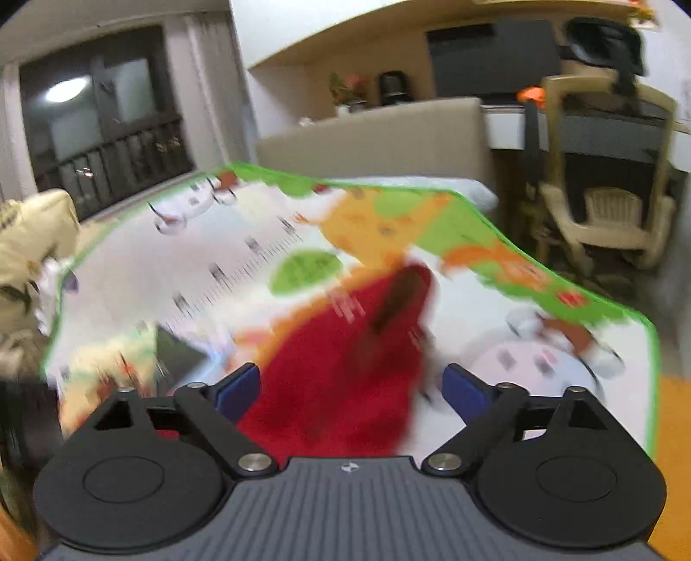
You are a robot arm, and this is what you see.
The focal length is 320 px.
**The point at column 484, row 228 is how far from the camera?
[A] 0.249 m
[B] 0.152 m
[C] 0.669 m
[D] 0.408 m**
C

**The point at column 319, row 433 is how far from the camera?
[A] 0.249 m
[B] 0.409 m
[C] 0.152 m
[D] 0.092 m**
A

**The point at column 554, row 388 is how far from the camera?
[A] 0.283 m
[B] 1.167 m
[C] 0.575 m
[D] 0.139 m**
A

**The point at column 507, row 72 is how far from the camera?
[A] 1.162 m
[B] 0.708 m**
A

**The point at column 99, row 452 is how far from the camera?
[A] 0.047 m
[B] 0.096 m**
A

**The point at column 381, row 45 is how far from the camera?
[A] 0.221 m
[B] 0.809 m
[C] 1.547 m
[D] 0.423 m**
C

